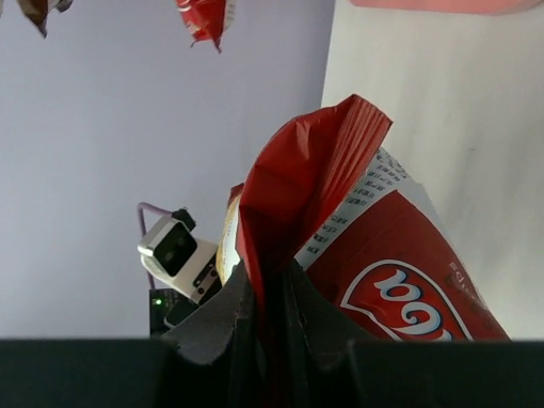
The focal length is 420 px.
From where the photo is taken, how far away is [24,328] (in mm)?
824

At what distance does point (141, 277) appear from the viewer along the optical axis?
837 mm

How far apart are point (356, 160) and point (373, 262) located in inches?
1.43

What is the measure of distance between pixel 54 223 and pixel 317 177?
2.408ft

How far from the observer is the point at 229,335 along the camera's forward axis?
7.7cm

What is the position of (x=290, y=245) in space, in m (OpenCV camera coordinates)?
(0.006, 0.013, 0.131)

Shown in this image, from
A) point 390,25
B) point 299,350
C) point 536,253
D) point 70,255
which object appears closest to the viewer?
point 299,350

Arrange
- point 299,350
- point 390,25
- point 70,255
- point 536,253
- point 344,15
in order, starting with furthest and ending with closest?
point 70,255
point 344,15
point 390,25
point 536,253
point 299,350

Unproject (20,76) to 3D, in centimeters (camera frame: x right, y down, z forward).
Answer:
(-37.9, -19.2, 62.7)

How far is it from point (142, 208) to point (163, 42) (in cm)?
29.3

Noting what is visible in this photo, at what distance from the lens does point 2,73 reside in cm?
61.9

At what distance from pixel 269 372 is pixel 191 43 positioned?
0.649 metres

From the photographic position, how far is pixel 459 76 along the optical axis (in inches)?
15.47

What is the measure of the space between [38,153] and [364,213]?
68.1 centimetres

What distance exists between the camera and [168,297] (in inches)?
16.98

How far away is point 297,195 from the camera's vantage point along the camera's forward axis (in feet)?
0.429

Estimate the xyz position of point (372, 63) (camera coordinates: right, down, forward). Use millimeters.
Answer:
(133, -185, 550)

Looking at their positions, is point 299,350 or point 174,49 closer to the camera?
point 299,350

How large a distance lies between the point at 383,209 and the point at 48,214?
0.725m

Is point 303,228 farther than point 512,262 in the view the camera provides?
No

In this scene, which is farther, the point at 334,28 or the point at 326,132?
the point at 334,28

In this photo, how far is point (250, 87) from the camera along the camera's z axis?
0.720 m

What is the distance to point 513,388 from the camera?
31mm
